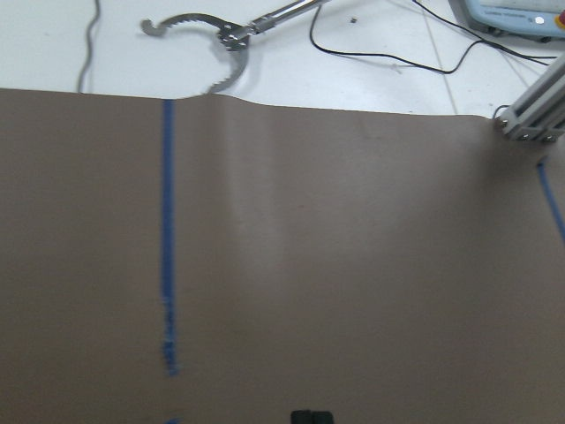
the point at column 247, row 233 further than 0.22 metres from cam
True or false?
true
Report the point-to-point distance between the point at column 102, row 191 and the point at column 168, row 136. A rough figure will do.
~0.08 metres
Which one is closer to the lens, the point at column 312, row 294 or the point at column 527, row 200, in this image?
the point at column 312, row 294
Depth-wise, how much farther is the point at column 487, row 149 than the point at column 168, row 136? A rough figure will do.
~0.07 metres
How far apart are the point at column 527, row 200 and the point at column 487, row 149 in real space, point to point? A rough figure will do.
~0.07 metres
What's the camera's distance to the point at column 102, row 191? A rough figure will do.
~0.35 metres
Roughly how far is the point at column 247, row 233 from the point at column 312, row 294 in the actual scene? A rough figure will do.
~0.08 metres
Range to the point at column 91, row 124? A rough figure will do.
~0.38 metres
